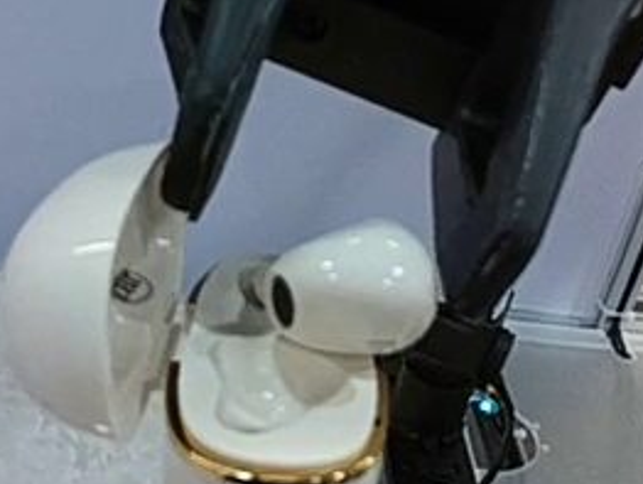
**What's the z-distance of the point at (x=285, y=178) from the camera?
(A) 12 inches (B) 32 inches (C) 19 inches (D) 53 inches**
B

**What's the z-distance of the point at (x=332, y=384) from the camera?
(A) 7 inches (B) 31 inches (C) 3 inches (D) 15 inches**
C

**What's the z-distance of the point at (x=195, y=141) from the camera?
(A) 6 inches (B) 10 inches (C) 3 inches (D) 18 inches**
C

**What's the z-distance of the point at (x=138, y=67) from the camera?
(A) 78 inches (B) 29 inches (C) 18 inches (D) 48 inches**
B

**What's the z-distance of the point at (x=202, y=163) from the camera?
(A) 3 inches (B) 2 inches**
A

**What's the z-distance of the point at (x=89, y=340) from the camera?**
3 inches

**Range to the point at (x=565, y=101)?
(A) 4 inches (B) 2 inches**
A

